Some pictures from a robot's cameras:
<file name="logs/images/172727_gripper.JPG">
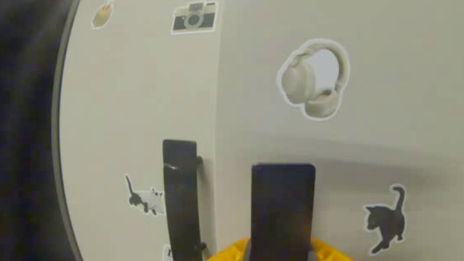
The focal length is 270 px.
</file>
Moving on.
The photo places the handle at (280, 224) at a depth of 11.7 cm.
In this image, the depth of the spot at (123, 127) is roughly 26.9 cm.
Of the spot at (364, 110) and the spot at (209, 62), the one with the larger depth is the spot at (209, 62).
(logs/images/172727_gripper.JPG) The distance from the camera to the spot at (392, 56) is 14.7 cm.
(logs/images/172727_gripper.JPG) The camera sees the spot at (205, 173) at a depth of 24.2 cm.
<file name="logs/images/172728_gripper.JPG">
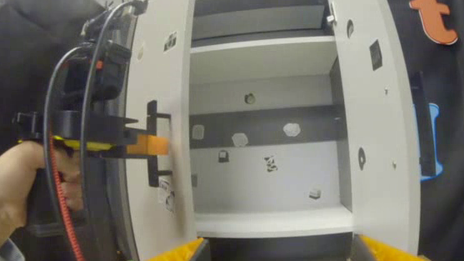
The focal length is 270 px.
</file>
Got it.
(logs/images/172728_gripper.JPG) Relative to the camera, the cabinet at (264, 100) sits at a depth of 76.1 cm.
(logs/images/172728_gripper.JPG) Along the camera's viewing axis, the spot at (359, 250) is 13.2 cm out.
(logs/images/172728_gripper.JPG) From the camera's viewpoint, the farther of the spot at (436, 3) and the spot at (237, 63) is the spot at (436, 3).
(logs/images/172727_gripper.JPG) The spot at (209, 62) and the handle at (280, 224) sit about 17.6 cm from each other.
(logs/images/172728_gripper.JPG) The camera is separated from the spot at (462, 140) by 66.4 cm.
